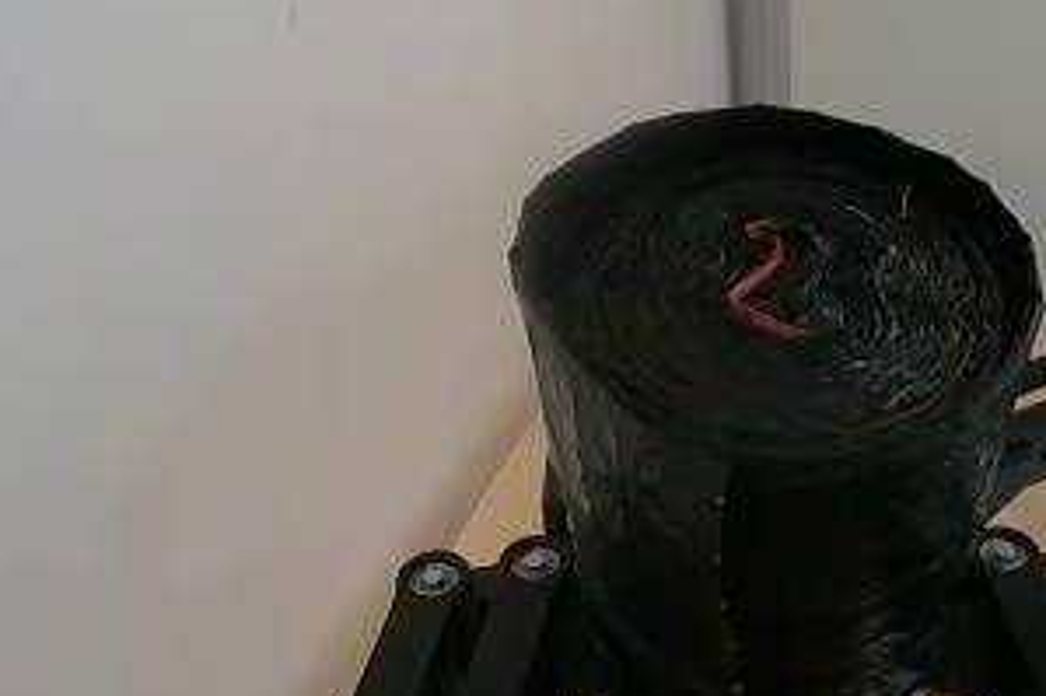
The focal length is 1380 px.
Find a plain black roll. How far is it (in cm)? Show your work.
Position in the image: (778, 306)
Endpoints: (556, 449), (1017, 392)
Size in pixels = √((1017 - 556)² + (449 - 392)²) = 465 px
Actual size ≈ 4.4 cm
Depth = focal length · actual size / size in pixels = 1380 · 4.4 / 465 = 13.1 cm
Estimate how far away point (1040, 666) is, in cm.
14.3
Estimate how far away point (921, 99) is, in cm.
87.8
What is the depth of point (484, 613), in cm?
15.2
